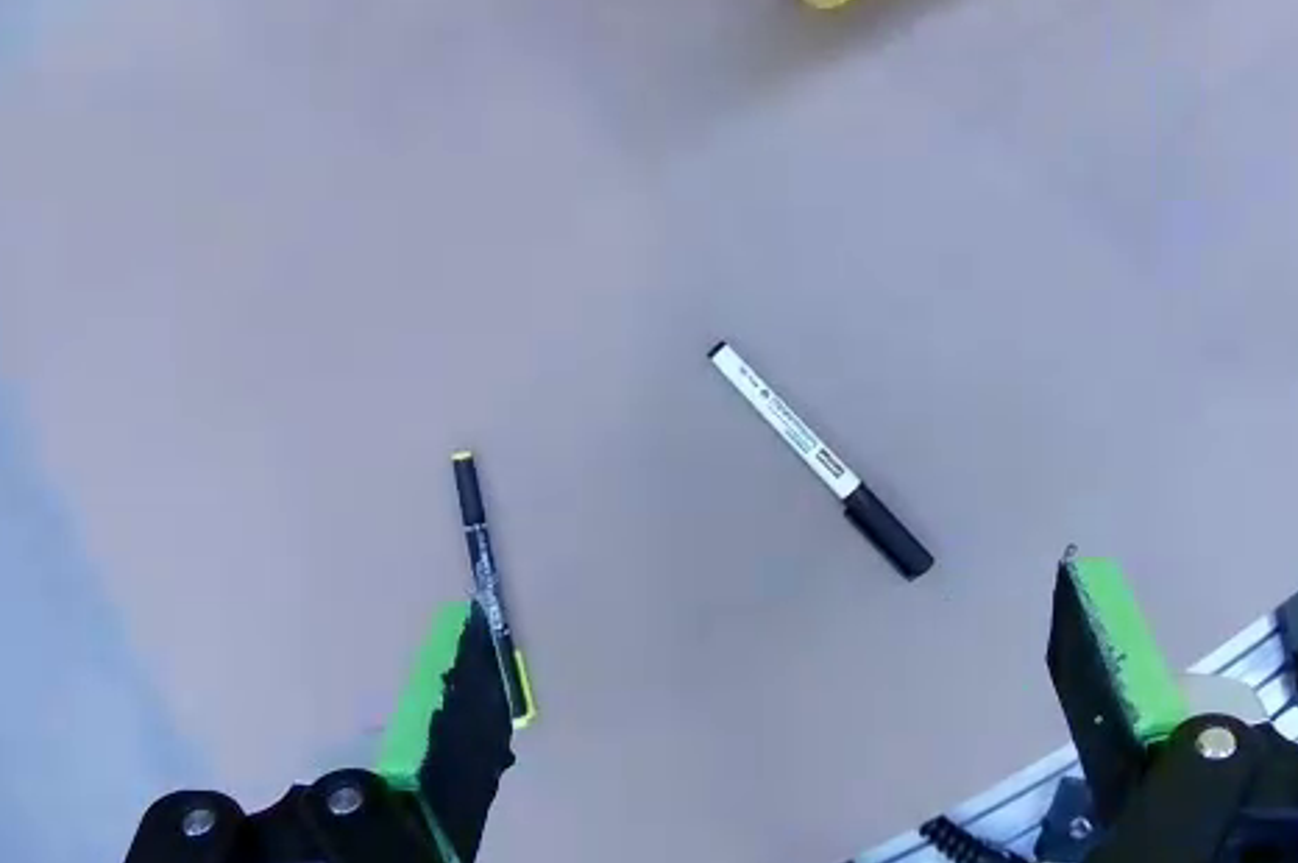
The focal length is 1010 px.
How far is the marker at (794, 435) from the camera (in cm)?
44.9
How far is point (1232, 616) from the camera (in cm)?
42.8
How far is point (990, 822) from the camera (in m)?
0.574
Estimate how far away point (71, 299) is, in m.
0.467
